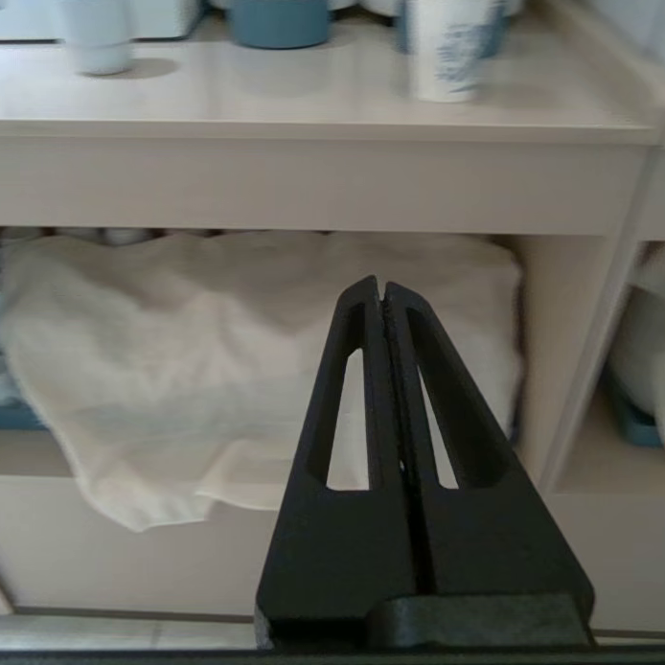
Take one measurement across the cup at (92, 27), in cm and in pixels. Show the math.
Physical size: about 7.0 cm
Opposite edges: (56, 30), (131, 25)
Size in pixels = sqrt((131 - 56)^2 + (30 - 25)^2) = 75 px
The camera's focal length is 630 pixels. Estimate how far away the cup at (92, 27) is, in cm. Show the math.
Depth = focal length * physical size / size in pixels = 630 * 7.0 / 75 = 58.8 cm
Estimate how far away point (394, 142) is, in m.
0.524
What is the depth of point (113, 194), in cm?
56.5
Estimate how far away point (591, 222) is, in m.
0.569
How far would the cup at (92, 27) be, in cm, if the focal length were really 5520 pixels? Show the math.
Depth = focal length * physical size / size in pixels = 5520 * 7.0 / 75 = 515.2 cm
